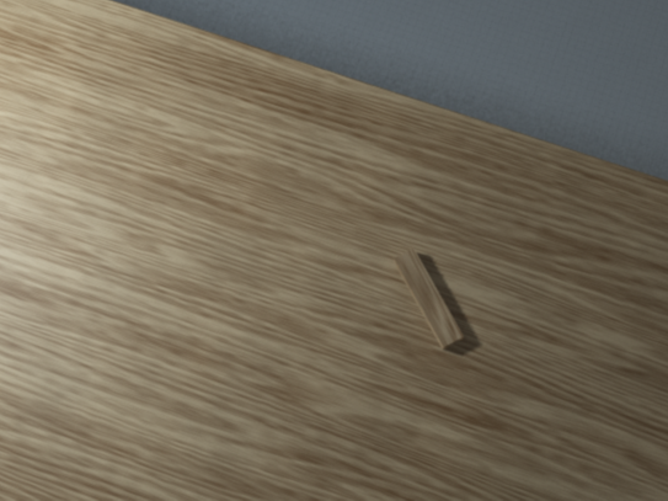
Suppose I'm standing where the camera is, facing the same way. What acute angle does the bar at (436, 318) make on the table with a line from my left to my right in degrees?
about 63°
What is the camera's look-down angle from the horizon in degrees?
about 73°
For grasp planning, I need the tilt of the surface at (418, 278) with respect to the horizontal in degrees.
about 0°
